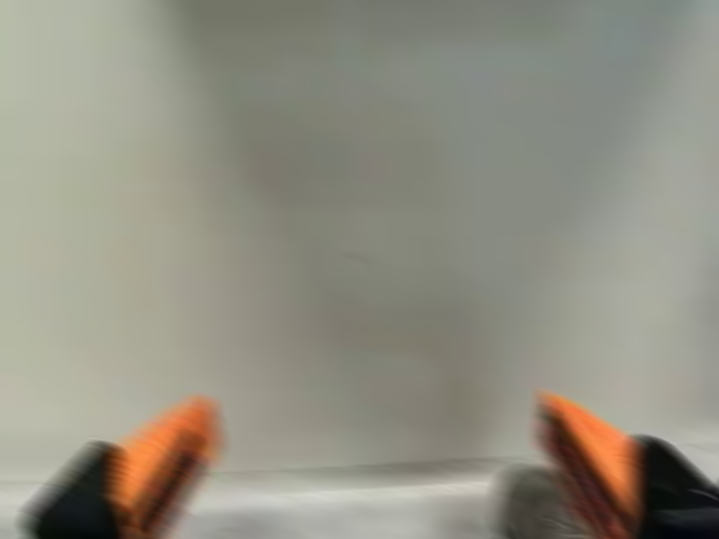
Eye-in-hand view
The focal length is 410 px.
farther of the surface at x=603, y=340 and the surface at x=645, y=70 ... The surface at x=603, y=340
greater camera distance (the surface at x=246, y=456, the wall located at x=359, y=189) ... The surface at x=246, y=456
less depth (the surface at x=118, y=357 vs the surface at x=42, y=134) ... The surface at x=42, y=134
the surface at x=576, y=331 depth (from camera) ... 30.4 cm
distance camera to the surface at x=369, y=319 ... 30.2 cm
